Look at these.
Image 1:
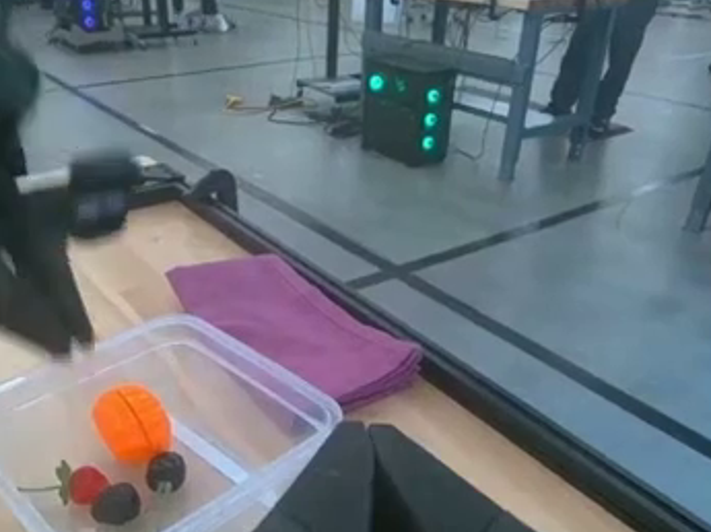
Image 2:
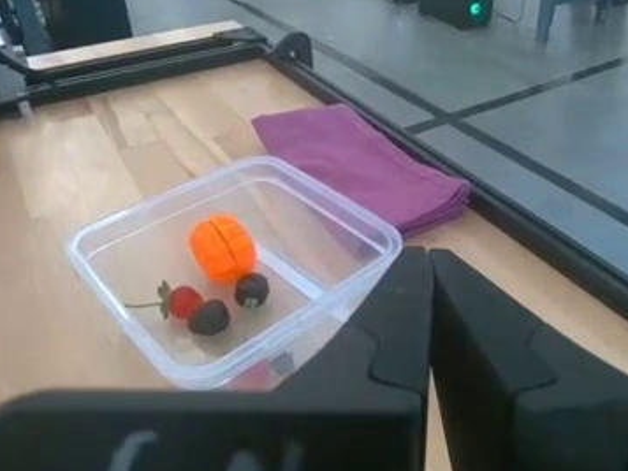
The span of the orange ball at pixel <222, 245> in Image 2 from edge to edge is 4.3cm.
